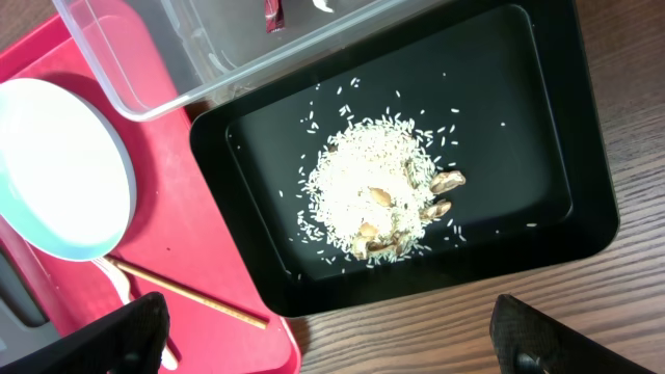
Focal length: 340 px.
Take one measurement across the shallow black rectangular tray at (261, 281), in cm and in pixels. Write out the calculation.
Actual span ≈ 27.1 cm
Opposite edges: (212, 194), (596, 113)
Span in the image = √((596 − 212)² + (194 − 113)²) = 392 px
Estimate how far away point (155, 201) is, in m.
0.33
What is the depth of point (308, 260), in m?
0.31
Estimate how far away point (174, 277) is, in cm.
35.5
